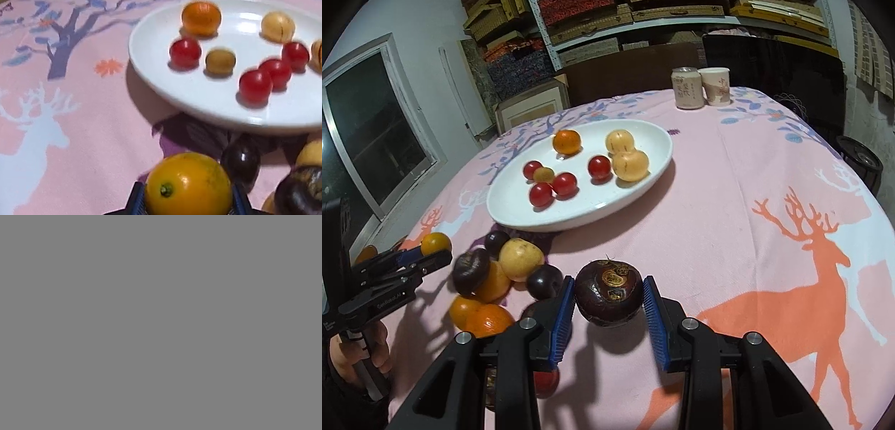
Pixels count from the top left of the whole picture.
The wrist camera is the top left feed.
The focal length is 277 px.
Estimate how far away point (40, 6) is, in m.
0.451
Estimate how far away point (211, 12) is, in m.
0.302
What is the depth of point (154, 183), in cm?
10.6
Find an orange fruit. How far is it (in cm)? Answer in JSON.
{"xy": [188, 195], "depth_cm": 10.0}
